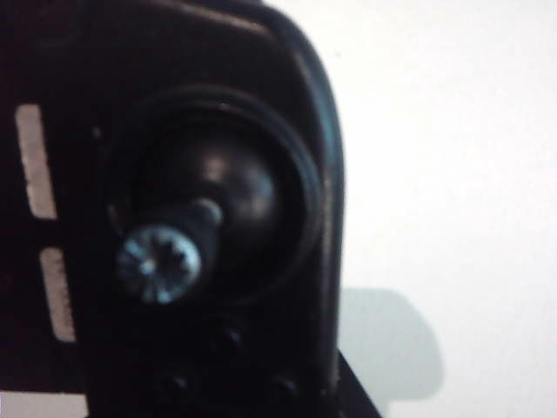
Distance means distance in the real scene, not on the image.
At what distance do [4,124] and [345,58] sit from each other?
68 millimetres

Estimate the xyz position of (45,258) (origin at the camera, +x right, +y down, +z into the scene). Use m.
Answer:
(-0.041, 0.009, 0.069)

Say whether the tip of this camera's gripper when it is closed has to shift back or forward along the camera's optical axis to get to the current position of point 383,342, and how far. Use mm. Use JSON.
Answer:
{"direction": "forward", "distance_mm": 22}

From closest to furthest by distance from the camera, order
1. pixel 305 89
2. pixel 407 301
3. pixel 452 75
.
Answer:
pixel 305 89 → pixel 452 75 → pixel 407 301

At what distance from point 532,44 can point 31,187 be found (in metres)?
0.104

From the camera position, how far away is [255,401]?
66 mm

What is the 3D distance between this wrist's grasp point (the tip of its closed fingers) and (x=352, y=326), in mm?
36

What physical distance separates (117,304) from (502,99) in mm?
93

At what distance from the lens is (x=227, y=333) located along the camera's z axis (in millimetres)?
63

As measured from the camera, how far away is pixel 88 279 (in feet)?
0.211

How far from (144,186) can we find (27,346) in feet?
0.151

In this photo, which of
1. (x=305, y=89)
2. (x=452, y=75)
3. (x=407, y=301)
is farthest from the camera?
(x=407, y=301)

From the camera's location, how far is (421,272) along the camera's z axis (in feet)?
0.358

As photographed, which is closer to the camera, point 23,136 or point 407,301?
point 23,136

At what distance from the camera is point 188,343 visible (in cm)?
6.5

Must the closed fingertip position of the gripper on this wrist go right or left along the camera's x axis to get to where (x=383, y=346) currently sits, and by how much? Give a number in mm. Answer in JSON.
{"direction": "right", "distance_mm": 39}

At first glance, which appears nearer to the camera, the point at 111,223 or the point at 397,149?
the point at 111,223

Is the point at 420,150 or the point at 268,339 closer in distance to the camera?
the point at 268,339

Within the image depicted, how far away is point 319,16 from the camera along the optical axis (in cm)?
9.0

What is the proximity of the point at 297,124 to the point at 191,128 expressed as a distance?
15mm

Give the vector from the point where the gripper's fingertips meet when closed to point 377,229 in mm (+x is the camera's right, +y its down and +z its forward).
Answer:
(34, -31, 10)

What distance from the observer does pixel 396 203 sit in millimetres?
103

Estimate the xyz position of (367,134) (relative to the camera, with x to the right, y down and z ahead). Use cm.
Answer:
(2.1, -1.8, 9.7)

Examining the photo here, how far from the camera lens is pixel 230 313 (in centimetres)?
6.2

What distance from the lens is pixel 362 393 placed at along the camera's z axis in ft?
0.269

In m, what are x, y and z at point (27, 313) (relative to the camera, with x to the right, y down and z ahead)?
(-0.048, 0.020, 0.074)
